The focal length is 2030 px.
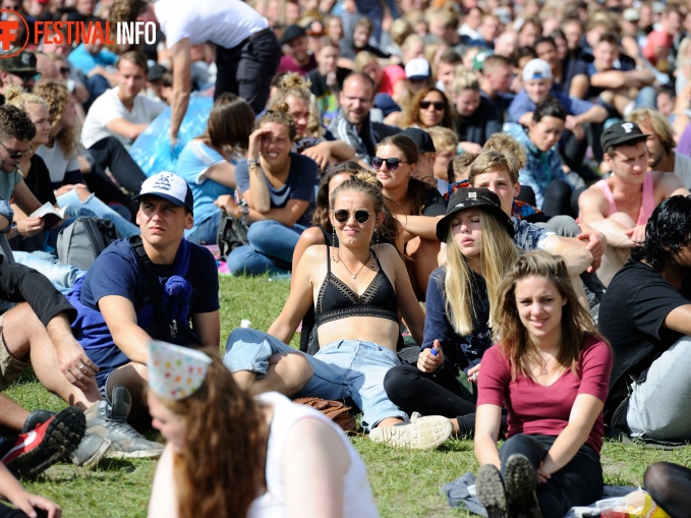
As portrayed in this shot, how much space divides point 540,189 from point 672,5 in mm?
20747

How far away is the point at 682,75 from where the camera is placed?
28.0 m

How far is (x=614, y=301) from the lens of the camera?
10.3 m

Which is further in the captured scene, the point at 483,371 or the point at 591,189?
the point at 591,189

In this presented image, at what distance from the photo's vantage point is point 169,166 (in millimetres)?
18903

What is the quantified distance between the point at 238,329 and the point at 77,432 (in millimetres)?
2081

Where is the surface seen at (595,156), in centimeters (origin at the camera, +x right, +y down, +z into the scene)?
(281, -116, 2285)

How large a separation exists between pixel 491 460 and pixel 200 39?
1187 centimetres

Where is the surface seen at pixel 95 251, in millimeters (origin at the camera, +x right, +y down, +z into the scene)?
(-1621, -46, 13184)

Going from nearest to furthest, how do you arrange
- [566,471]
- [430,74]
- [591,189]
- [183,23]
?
[566,471], [591,189], [183,23], [430,74]

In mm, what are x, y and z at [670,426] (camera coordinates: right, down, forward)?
(1563, 809, 9785)

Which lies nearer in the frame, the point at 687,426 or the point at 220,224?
the point at 687,426

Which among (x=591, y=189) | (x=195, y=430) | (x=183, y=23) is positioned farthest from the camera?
(x=183, y=23)

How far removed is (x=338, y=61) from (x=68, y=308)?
56.8 ft

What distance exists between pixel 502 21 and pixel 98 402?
89.6ft

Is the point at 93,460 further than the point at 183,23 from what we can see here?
No

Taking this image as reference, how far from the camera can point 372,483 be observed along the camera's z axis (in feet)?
28.6

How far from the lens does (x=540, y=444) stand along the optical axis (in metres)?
7.97

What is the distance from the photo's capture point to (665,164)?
16575 millimetres

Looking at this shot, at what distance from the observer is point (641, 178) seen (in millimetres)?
14617

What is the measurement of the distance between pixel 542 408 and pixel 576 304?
0.46 metres

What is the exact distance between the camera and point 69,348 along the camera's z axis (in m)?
8.94

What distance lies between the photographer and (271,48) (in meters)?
19.6
